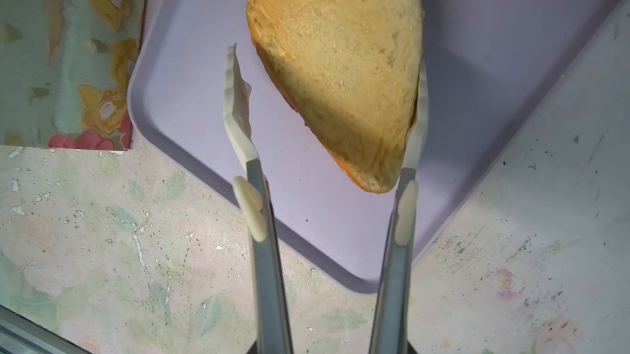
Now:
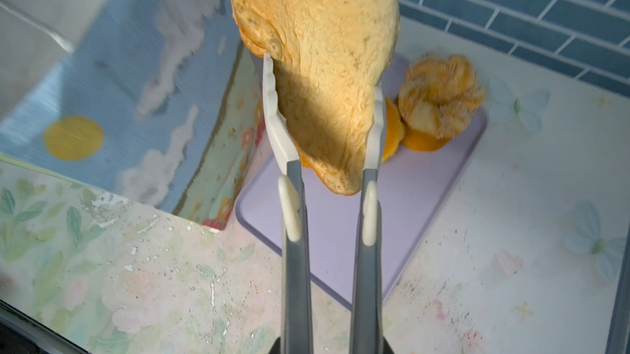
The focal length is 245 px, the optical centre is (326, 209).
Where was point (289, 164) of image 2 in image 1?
moved
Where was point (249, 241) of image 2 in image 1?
[174, 168]
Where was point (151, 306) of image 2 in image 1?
[66, 263]
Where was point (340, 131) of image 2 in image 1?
moved
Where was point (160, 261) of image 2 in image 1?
[56, 201]
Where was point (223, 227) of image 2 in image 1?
[128, 145]
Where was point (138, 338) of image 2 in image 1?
[64, 301]
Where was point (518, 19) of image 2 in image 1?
out of view
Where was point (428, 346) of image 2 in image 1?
[475, 336]
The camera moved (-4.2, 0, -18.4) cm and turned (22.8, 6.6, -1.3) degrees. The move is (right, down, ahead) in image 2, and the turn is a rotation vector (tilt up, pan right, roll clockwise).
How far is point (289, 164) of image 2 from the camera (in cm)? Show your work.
In image 1: it moved, so can't triangulate
Depth: about 10.5 cm
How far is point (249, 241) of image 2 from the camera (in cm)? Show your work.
In image 1: (174, 168)
Lens distortion: small
Without the rotation = (174, 168) rotated by (-22.8, -6.6, 1.3) degrees = (130, 264)
Parallax in x = 130 - 249 = -119 px
Pixels from centre = 130 - 326 = -196 px
Depth = (focal length * move right - pixels from centre * move ahead) / parallax = (245 * (-4.2) - (-196) * (-18.4)) / (-119) = (-1029 - 3606.4) / (-119) = -4635.4 / (-119) = 39.0 cm
